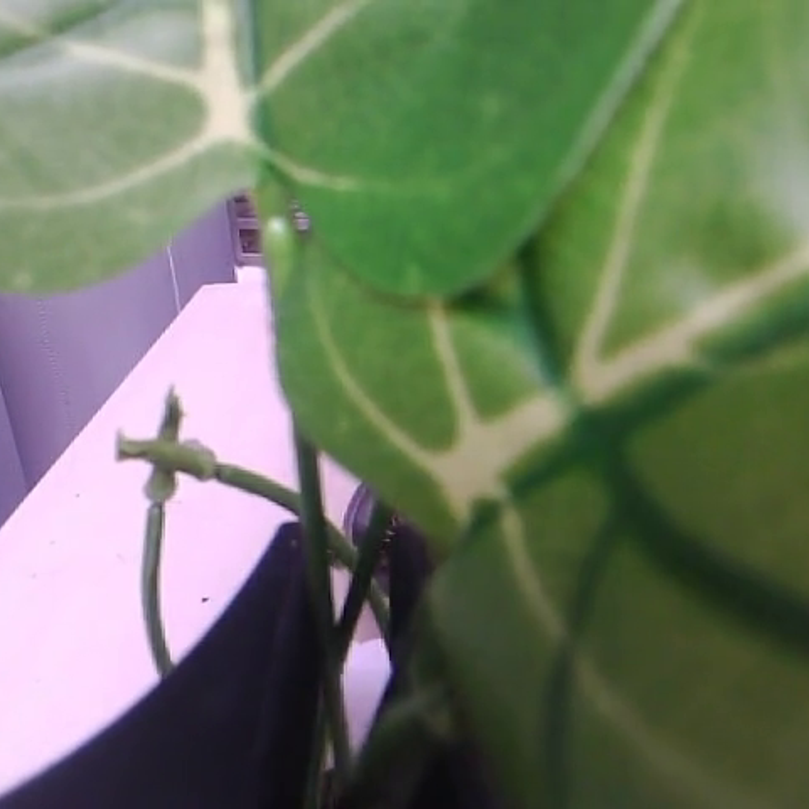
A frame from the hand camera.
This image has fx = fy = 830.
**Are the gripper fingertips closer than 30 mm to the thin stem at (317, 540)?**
yes

